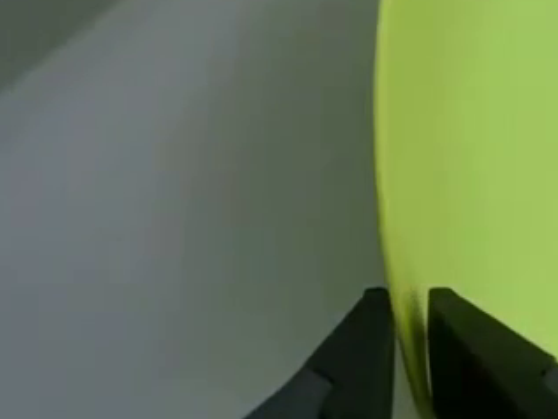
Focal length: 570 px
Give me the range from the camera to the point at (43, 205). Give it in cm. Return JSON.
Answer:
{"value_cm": 13.5}
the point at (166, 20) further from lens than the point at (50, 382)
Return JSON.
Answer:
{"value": true}
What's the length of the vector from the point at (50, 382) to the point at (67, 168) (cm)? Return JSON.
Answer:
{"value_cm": 4.9}
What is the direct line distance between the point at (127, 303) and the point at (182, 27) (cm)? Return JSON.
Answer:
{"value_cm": 7.2}
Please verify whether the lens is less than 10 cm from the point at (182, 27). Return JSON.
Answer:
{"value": false}
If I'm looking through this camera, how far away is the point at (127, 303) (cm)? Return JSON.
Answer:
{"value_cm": 14.0}
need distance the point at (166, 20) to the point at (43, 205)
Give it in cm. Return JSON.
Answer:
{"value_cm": 5.6}
